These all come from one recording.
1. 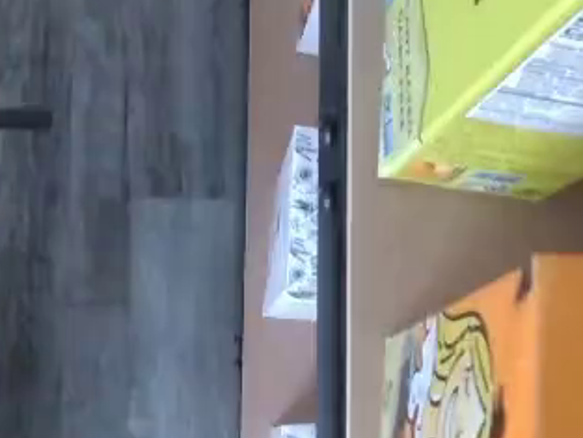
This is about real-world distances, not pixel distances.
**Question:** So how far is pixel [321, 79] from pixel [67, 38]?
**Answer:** 733 mm.

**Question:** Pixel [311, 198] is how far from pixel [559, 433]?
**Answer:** 628 mm.

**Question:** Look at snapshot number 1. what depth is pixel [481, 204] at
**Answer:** 318 mm.

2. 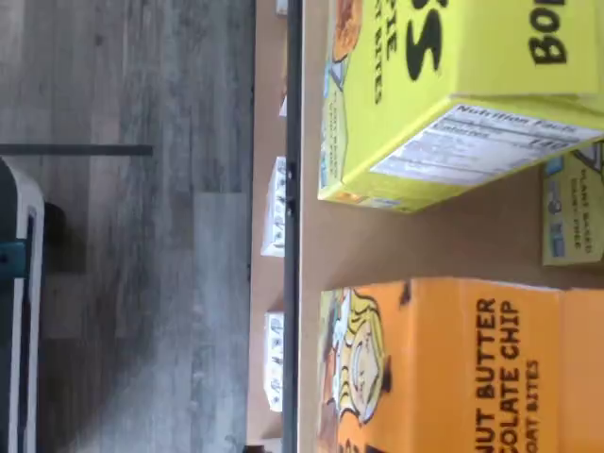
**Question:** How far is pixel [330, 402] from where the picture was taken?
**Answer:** 215 mm.

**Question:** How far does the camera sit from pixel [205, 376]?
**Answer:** 957 mm.

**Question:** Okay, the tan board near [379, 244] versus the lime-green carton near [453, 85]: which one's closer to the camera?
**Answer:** The lime-green carton.

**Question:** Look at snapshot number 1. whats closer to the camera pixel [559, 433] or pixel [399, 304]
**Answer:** Pixel [559, 433].

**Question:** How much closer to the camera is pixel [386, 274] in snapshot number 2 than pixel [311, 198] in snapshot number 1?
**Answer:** 502 mm.

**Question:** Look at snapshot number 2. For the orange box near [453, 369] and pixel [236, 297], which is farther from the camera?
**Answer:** Pixel [236, 297].

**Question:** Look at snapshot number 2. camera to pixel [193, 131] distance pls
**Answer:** 1005 mm.

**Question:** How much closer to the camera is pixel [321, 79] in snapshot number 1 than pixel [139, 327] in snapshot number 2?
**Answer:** 579 mm.

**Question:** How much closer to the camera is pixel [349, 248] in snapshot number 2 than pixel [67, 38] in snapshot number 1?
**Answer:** 785 mm.

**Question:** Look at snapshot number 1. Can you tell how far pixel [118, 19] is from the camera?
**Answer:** 1072 mm.

